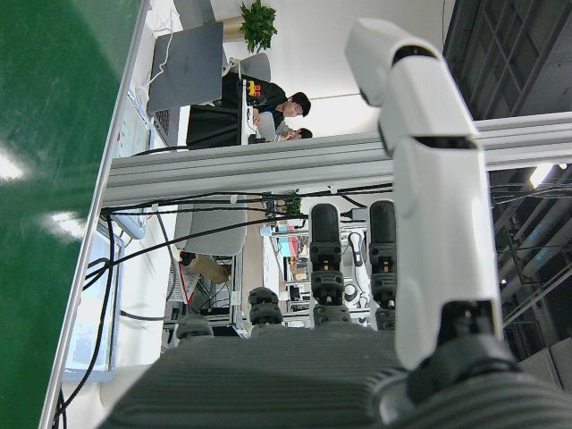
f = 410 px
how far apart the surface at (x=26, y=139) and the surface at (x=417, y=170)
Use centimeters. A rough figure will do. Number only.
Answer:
26
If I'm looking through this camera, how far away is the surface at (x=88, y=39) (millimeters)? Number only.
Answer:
348
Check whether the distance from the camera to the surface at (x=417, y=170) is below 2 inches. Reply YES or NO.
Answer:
NO
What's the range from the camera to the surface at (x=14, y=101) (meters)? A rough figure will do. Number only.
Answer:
0.25
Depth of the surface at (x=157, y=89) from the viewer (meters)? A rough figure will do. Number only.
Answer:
1.18
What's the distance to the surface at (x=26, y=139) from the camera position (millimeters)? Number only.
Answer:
260
